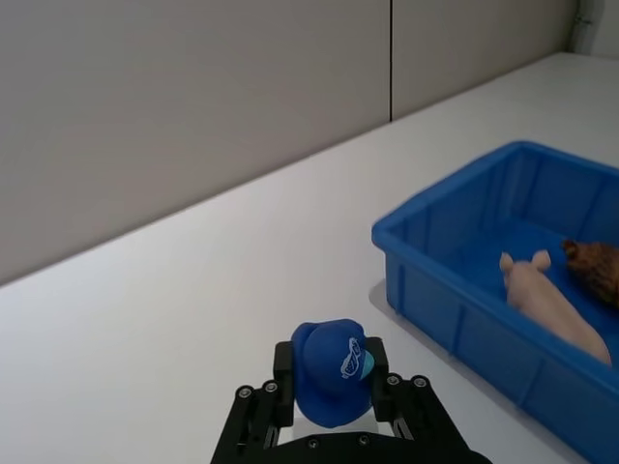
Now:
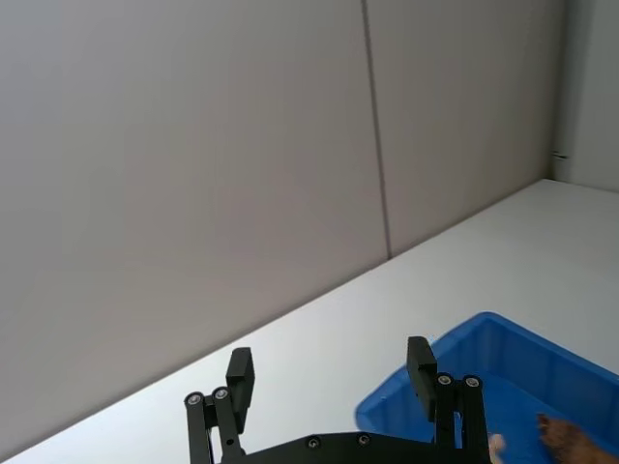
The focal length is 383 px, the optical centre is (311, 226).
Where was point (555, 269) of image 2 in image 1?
[577, 129]
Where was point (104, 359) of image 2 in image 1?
[62, 198]
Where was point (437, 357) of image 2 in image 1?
[467, 182]
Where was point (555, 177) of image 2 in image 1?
[574, 49]
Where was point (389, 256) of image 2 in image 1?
[390, 119]
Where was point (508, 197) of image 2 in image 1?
[520, 70]
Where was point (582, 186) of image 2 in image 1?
[603, 58]
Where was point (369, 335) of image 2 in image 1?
[374, 187]
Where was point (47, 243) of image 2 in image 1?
out of view
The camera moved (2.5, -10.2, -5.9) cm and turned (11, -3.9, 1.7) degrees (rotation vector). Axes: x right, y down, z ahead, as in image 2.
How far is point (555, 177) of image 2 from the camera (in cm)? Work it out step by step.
Match in image 1: (574, 49)
Lens distortion: small
Corrected for the turn = (574, 49) rotated by (-11, 3.9, -1.7) degrees = (590, 118)
Disparity in y = 118 - 177 = -59 px
Pixels from centre = 118 - 226 = -108 px
Depth = (focal length · move down - pixels from centre · move ahead) / disparity = (383 · (-10.2) - (-108) · (-5.9)) / (-59) = (-3906.6 - 637.2) / (-59) = -4543.8 / (-59) = 77.0 cm
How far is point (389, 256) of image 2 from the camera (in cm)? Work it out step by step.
Match in image 1: (390, 119)
Lens distortion: small
Corrected for the turn = (390, 119) rotated by (-11, 3.9, -1.7) degrees = (412, 191)
Disparity in y = 191 - 256 = -65 px
Pixels from centre = 191 - 226 = -35 px
Depth = (focal length · move down - pixels from centre · move ahead) / disparity = (383 · (-10.2) - (-35) · (-5.9)) / (-65) = (-3906.6 - 206.5) / (-65) = -4113.1 / (-65) = 63.3 cm
